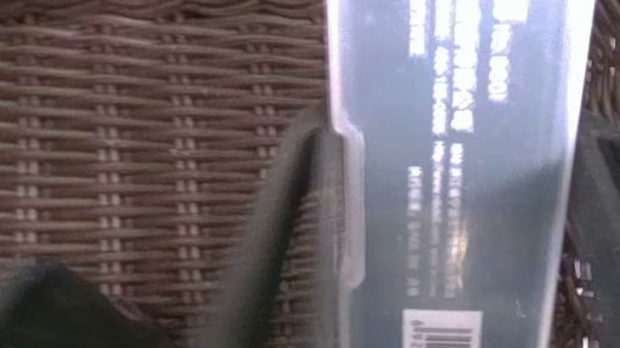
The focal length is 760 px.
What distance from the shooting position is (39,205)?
0.216 m

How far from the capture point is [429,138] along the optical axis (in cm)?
14.8

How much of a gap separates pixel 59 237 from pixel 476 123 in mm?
125

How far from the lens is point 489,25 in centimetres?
13.7

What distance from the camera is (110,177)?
21.7cm

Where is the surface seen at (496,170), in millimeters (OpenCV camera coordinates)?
(38, -1, 149)

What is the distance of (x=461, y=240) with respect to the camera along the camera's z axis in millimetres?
157

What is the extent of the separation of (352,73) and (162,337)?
95 mm

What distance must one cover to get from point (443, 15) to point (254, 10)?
9.4 centimetres

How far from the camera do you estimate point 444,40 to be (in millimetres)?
139

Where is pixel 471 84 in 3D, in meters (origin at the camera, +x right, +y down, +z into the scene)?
(0.031, -0.017, 0.142)

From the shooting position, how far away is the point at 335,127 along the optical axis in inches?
5.99

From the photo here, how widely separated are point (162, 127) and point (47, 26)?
0.148 feet

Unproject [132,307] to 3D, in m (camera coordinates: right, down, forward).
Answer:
(-0.046, 0.035, 0.210)

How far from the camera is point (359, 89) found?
146 millimetres

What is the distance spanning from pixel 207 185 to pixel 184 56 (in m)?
0.038

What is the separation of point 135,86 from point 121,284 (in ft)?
0.181

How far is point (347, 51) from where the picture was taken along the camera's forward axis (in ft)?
0.472
